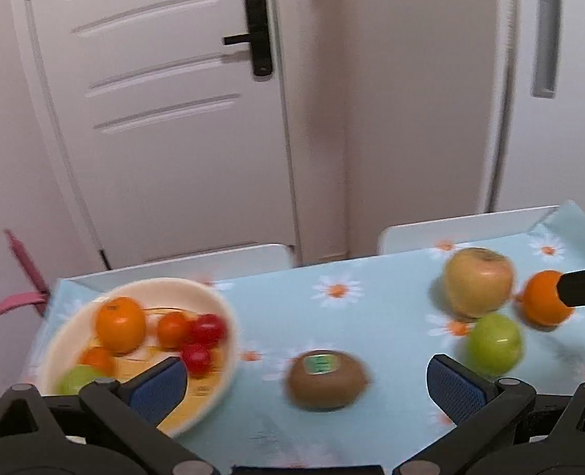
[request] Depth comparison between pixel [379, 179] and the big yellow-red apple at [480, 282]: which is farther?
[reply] pixel [379, 179]
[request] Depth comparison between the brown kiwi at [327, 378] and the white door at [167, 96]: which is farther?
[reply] the white door
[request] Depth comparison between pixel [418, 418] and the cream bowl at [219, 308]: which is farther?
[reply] the cream bowl at [219, 308]
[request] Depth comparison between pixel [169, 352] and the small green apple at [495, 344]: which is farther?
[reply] pixel [169, 352]
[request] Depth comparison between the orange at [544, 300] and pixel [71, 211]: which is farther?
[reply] pixel [71, 211]
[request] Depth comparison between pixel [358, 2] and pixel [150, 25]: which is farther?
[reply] pixel [150, 25]
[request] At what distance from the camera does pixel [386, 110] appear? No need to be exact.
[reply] 833 millimeters
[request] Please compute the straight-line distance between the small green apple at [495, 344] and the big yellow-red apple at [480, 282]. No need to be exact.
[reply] 66 millimeters
